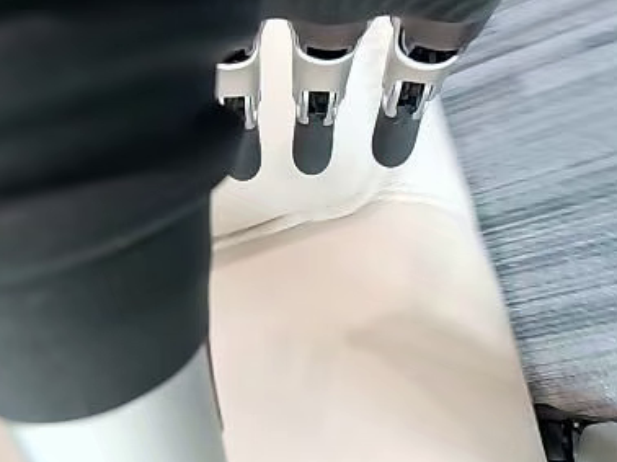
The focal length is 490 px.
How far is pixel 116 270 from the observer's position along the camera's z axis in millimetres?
60

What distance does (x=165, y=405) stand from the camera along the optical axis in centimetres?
6.7

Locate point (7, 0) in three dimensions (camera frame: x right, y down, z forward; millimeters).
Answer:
(-28, -21, 44)

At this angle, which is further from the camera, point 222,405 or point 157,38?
point 222,405

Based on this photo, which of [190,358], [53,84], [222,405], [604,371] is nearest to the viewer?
[53,84]

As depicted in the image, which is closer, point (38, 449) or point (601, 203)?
point (38, 449)

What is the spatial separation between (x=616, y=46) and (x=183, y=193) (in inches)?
26.88

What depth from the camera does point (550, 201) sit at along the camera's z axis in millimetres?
572

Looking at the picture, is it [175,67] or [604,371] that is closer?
[175,67]

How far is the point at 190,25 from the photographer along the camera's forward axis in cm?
5.5

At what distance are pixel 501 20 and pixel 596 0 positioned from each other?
4.24 inches

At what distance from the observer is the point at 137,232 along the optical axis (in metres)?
0.06

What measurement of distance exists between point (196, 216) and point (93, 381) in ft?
0.08

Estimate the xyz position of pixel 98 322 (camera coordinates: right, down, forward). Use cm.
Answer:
(-2.6, 1.1, 6.0)

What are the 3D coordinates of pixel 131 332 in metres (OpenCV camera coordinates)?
(-0.023, 0.013, 0.063)

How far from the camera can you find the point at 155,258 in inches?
2.47

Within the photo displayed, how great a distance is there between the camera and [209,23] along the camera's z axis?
58 millimetres

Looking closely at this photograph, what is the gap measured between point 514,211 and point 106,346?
58.7cm

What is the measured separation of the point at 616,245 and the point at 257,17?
58.2 cm

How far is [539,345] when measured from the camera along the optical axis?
0.54 meters

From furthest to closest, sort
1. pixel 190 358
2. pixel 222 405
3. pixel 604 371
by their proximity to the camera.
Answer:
pixel 604 371 > pixel 222 405 > pixel 190 358

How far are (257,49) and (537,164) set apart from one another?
56.4cm

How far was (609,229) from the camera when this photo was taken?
0.55m
